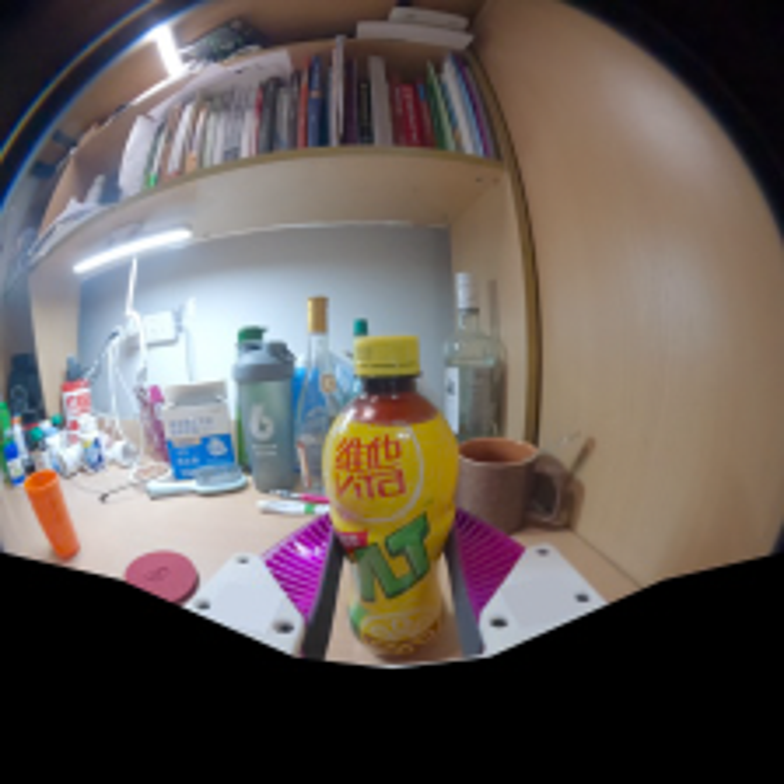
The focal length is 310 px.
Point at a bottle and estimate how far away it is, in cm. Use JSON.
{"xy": [390, 460], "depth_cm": 10.0}
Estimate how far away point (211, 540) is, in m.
0.27
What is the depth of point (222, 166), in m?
0.26
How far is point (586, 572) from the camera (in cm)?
21.0
